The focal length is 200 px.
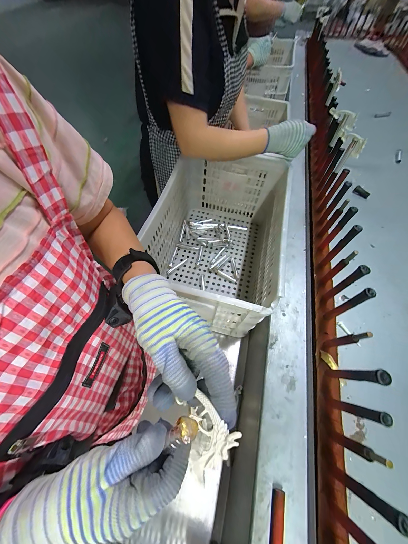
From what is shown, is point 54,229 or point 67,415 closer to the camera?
point 54,229

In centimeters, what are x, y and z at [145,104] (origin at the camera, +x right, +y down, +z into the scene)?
(-15.9, -45.8, 54.9)

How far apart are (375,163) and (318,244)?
59.4 cm

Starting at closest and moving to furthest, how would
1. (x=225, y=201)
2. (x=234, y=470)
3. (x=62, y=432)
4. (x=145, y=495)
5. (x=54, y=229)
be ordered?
(x=145, y=495), (x=54, y=229), (x=62, y=432), (x=234, y=470), (x=225, y=201)

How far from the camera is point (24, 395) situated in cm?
18.2

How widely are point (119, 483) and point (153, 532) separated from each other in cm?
50.0

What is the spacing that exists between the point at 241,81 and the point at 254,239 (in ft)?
1.60

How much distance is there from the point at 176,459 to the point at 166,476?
0.01 m

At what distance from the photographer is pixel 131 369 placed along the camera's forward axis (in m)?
0.36

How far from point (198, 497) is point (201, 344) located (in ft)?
1.74

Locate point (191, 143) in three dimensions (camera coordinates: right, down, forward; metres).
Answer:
(-0.033, -0.344, 0.537)

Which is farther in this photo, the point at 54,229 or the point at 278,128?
the point at 278,128

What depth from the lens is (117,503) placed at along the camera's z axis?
6.35 inches

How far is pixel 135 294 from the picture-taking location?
21.5 cm

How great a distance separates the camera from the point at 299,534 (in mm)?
315

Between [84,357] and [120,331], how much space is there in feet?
0.21

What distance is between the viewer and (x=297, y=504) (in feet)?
1.09

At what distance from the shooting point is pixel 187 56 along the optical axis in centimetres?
39.4

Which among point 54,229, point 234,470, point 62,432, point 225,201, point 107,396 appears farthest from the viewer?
point 225,201

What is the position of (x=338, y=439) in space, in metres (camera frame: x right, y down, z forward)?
(0.228, 0.284, 0.341)

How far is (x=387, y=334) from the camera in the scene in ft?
1.59

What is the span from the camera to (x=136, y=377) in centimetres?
37.4

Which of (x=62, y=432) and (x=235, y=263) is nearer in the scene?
(x=62, y=432)
